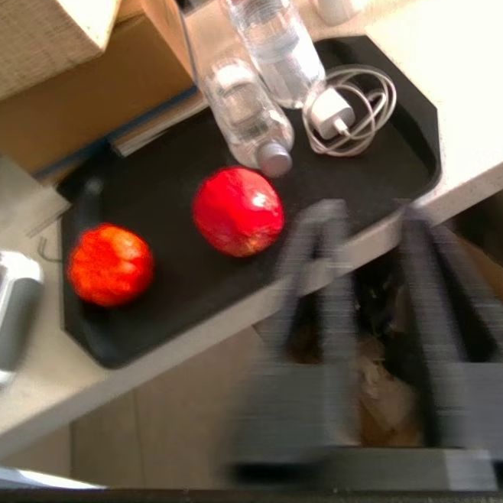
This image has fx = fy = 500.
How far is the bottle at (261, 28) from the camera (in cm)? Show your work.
Actual size ≈ 6.4 cm
Edge pixels: (241, 38), (298, 10)
Size in pixels = sqrt((298 - 241)^2 + (38 - 10)^2) = 64 px
Depth = focal length * actual size / size in pixels = 500 * 6.4 / 64 = 50.0 cm
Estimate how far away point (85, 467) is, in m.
1.426
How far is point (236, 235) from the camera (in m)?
0.455
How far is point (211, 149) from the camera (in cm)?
61.3
